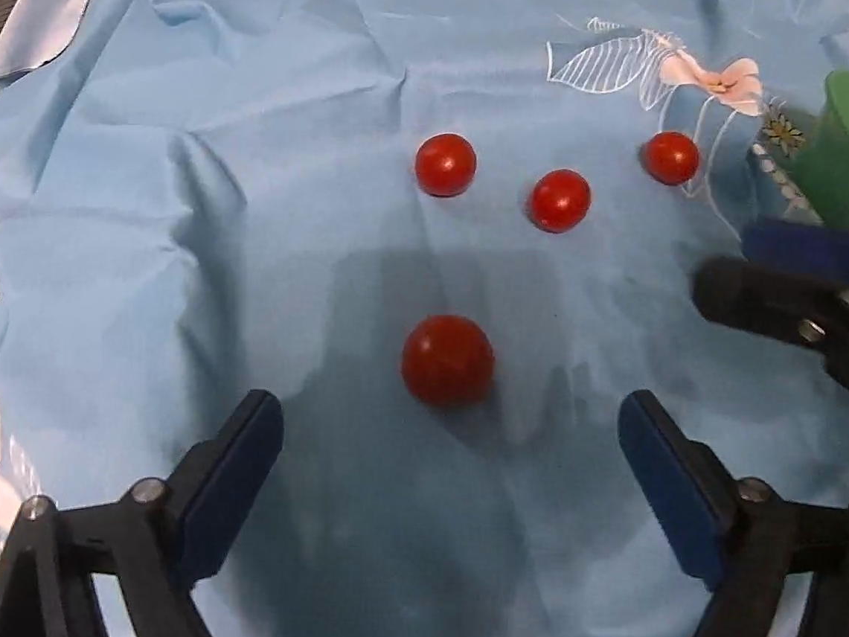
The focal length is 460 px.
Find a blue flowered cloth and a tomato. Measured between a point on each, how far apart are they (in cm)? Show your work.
Blue flowered cloth: pixel (188, 213), depth ≈ 15.3 cm
Tomato: pixel (449, 361), depth ≈ 13.9 cm
Difference in the image plane ≈ 11.2 cm
Depth difference = 15.3 − 13.9 = 1.4 cm
Total distance = √(difference in the image plane² + depth difference²) = √(11.2² + 1.4²) = 11.3 cm
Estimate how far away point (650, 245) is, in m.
0.198
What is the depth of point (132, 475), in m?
0.121
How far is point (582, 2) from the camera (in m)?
0.331
